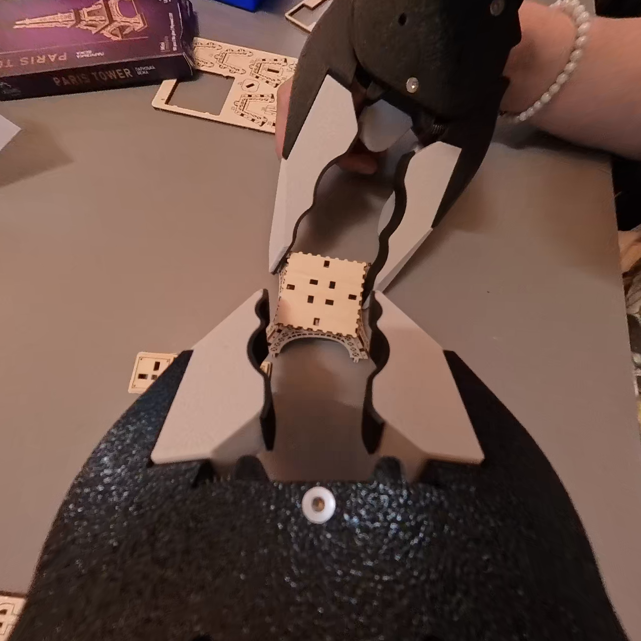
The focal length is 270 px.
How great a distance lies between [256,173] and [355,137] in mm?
108

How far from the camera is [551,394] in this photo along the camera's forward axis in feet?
0.587

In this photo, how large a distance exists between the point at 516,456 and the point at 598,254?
0.243 meters

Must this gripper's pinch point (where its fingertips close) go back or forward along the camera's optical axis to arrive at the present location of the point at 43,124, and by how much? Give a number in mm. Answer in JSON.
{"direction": "forward", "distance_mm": 64}

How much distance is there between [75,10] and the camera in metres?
0.228

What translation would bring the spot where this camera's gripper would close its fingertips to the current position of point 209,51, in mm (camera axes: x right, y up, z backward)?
(-101, 230, -92)

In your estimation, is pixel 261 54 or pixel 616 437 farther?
pixel 261 54

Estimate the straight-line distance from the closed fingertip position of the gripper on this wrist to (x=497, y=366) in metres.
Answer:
0.132

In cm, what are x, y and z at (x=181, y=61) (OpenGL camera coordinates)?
(-11.5, 21.5, -22.3)

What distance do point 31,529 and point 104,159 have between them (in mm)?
248

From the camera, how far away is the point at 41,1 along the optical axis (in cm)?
22.9

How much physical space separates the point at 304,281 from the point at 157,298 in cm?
10.5

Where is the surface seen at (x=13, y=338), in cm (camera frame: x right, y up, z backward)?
(-19.5, -1.1, -17.1)

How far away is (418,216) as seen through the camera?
0.503 feet

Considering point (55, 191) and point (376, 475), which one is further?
point (55, 191)

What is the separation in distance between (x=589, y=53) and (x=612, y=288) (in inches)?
6.36

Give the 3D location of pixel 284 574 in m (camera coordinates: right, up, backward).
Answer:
(-0.006, -0.040, -0.042)

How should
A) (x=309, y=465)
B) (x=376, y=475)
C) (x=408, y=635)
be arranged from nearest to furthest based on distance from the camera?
(x=408, y=635), (x=376, y=475), (x=309, y=465)

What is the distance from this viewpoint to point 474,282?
19.9 cm

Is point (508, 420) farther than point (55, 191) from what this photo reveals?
No

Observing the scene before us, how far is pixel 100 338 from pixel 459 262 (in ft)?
0.837

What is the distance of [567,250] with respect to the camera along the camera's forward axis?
8.30 inches

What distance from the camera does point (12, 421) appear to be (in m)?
0.158

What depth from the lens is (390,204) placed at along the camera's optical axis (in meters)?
0.189

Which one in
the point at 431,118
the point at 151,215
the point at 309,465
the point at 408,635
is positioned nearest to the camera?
the point at 408,635

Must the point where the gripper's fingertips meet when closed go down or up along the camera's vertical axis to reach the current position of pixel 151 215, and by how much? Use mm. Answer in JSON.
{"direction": "up", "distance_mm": 63}

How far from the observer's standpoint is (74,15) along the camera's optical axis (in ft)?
0.743
